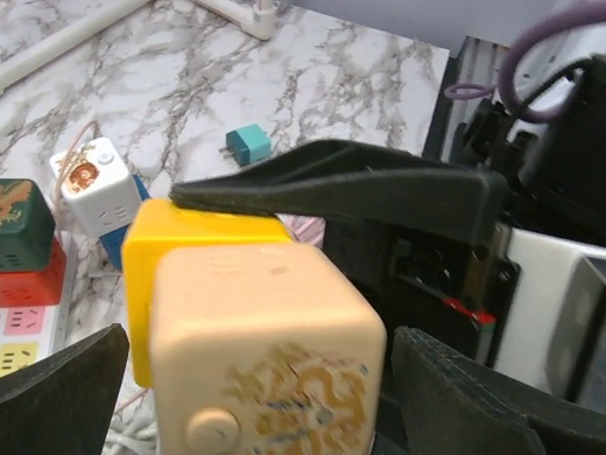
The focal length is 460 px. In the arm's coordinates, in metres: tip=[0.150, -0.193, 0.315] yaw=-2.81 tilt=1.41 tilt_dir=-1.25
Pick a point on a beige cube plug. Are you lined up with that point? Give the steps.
Beige cube plug: pixel (268, 345)
Where the gripper would land, going straight down: (260, 339)
Gap right in the picture: about 0.000 m
Gap up in the picture: about -0.020 m
Picture right, in the arm's axes = (cos(yaw), sin(yaw)) = (cos(-2.81), sin(-2.81)) = (-0.946, -0.326)
Picture up, in the arm's axes = (-sin(yaw), cos(yaw)) = (0.326, -0.946)
Move = gap right * picture right + gap up * picture up = 0.000 * (-0.946, -0.326) + (-0.020) * (0.326, -0.946) = (-0.007, 0.019) m
New position = tip + move = (0.150, -0.193) + (-0.007, 0.019) = (0.143, -0.174) m
Length of the move = sqrt((-0.007)^2 + 0.019^2) = 0.02025 m
Lined up (within 0.02 m)? 0.02025 >= 0.02, so no
